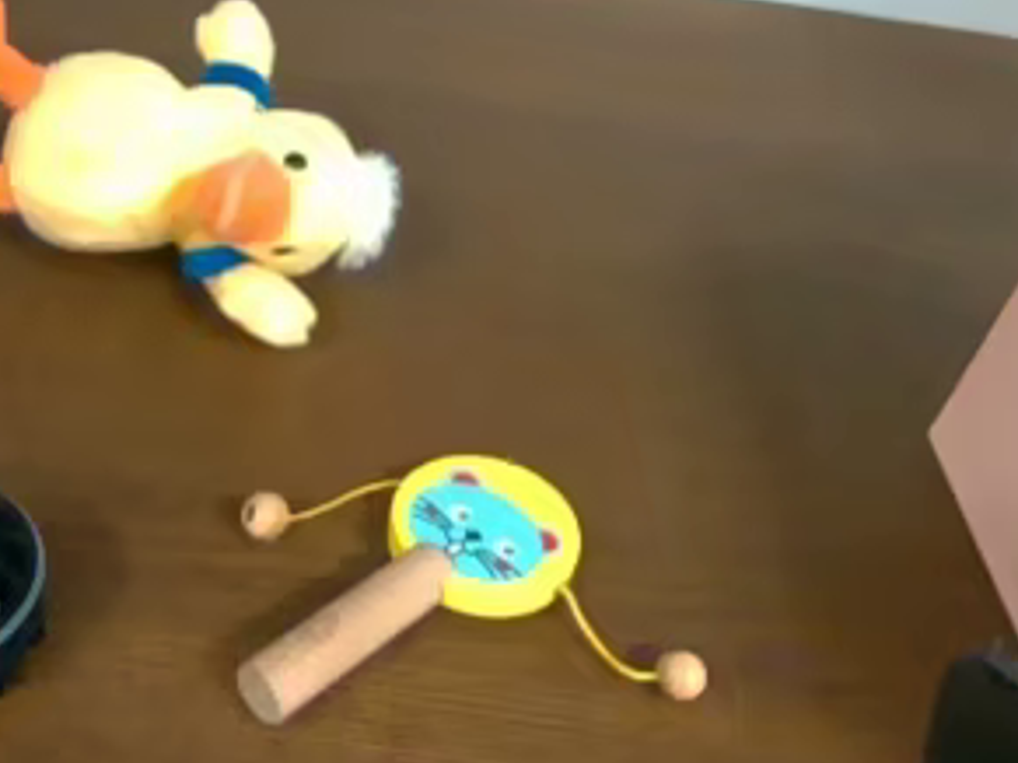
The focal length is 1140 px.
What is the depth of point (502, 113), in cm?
47.5
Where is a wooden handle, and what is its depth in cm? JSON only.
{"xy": [313, 656], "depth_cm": 24.9}
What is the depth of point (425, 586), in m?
0.271
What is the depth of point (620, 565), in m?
0.300
